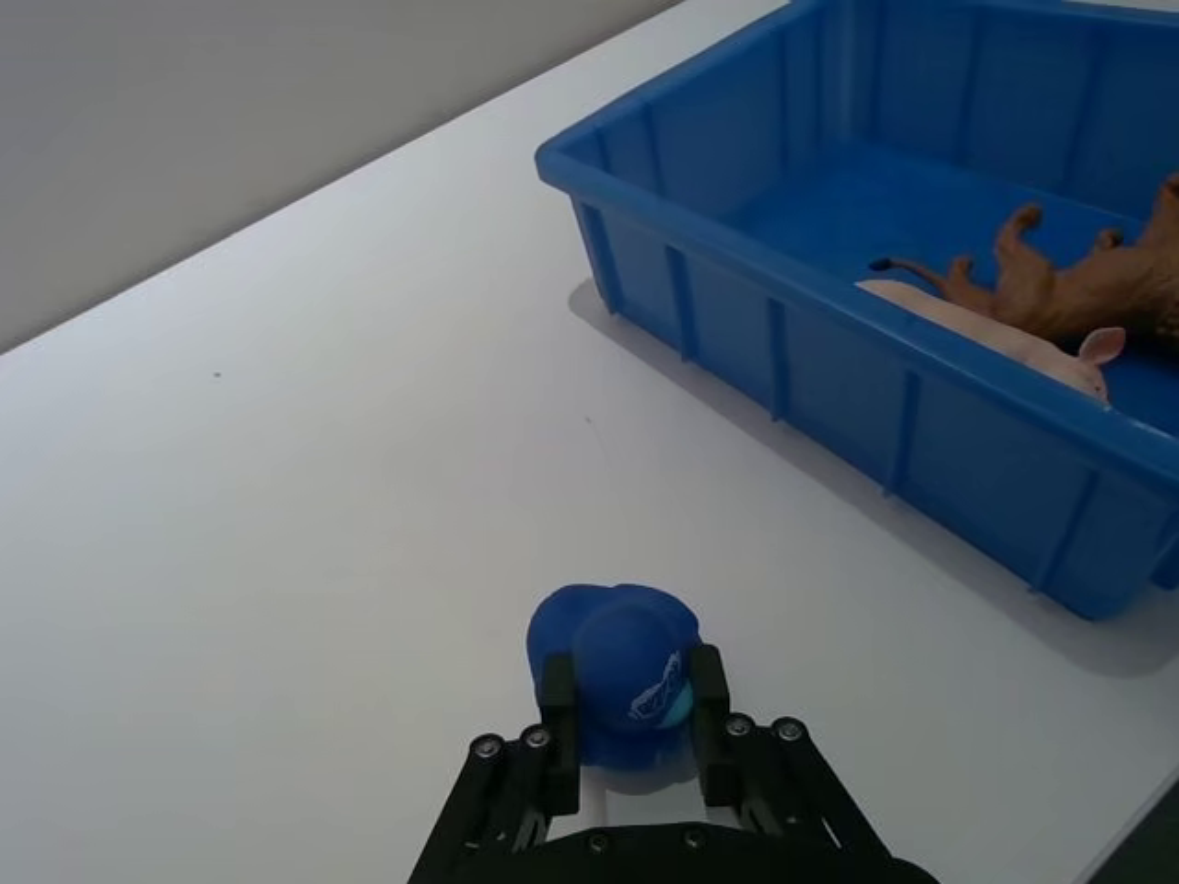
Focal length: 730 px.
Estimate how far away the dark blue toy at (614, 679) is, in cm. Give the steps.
Real span ≈ 4.2 cm
Endpoints: (614, 586), (614, 767)
Apparent span = 767 - 586 = 181 px
Depth = focal length · real span / apparent span = 730 · 4.2 / 181 = 16.9 cm
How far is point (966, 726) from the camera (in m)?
0.174
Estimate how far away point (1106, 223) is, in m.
0.273
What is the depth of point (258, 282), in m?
0.400
